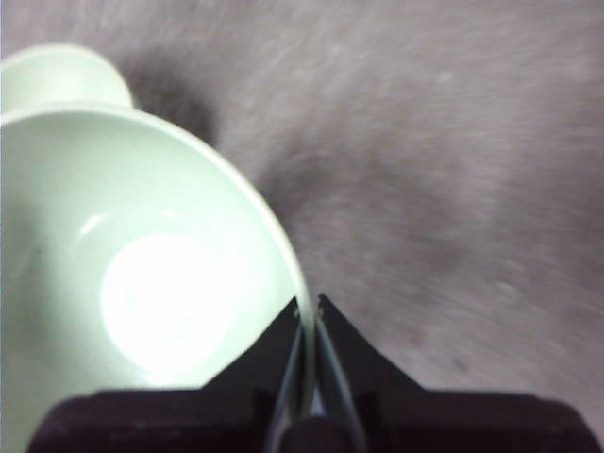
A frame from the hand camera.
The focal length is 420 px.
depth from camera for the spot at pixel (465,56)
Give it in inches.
10.4

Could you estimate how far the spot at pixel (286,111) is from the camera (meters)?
0.282

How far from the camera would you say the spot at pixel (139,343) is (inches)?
6.6

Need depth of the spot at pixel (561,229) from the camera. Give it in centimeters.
22.8

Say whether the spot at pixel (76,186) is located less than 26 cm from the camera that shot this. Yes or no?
yes

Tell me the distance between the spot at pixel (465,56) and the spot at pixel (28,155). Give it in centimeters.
24.1

